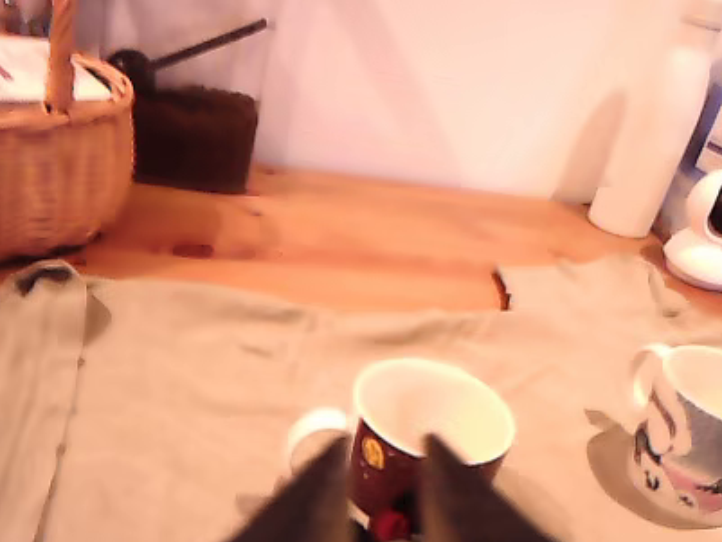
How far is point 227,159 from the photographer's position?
0.762m

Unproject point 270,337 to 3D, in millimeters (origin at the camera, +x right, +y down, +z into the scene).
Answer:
(-62, 46, 557)

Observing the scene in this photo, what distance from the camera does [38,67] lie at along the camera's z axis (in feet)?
1.884

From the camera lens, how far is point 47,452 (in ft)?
1.347

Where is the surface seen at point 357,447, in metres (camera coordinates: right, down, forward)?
(-0.002, 0.084, 0.386)

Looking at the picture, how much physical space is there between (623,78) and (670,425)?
0.536 meters

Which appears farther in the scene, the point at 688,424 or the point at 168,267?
the point at 168,267

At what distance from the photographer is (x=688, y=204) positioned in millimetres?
836

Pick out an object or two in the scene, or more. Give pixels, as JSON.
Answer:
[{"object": "dark mug", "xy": [416, 436]}]

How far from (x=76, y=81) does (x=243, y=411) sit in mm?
278

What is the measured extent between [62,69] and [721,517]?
1.615ft

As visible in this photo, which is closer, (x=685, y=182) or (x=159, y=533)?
(x=159, y=533)

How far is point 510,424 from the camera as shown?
402mm

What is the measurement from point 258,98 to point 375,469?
0.495m

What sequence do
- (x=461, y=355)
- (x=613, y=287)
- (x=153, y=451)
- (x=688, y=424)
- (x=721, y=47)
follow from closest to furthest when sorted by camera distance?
(x=153, y=451), (x=688, y=424), (x=461, y=355), (x=613, y=287), (x=721, y=47)

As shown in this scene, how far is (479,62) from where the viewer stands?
2.846 ft

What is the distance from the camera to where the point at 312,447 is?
1.284 feet

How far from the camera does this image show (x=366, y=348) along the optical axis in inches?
22.57
